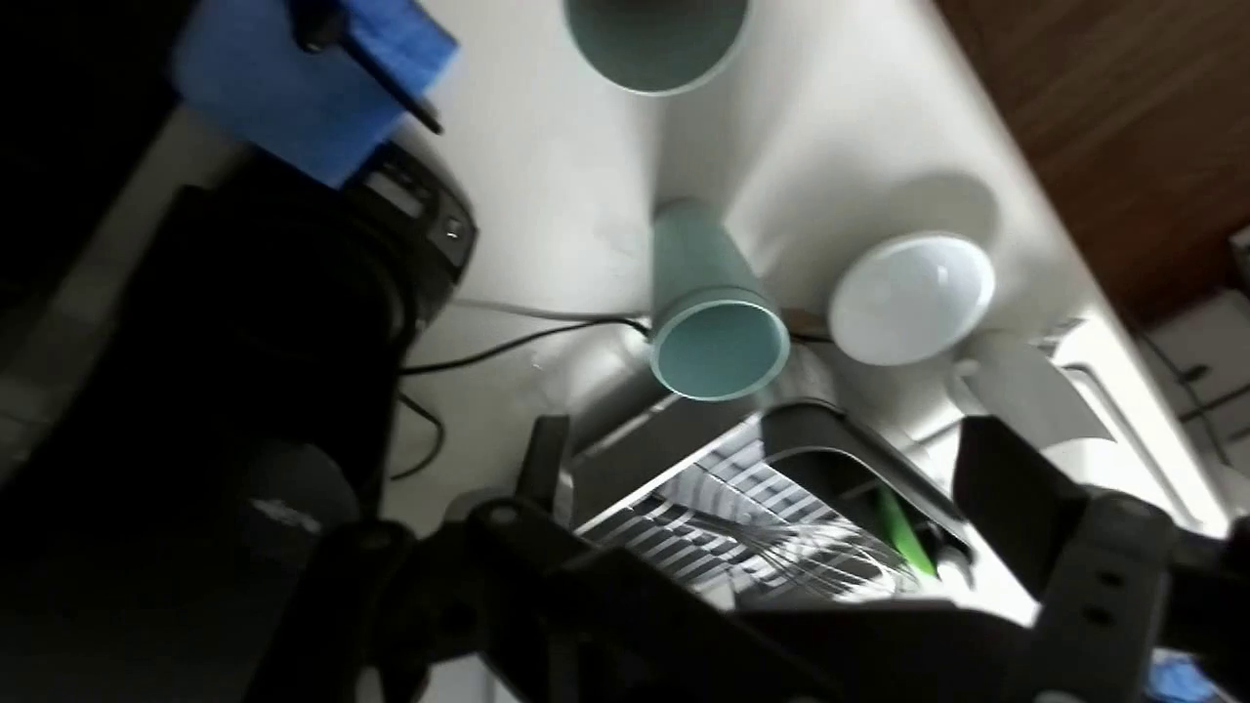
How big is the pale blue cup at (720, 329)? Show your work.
Real size ≈ 12.4 cm
Endpoints: (719, 400), (722, 227)
Size in the image = √((722 − 719)² + (400 − 227)²) = 173 px
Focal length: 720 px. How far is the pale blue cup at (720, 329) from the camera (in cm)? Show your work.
Depth = focal length × real size / size in the image = 720 × 12.4 / 173 = 51.6 cm
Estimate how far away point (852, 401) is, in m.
0.61
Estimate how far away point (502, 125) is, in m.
0.48
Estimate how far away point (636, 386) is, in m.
0.69
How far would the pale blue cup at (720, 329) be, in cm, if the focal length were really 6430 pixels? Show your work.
Depth = focal length × real size / size in the image = 6430 × 12.4 / 173 = 460.9 cm
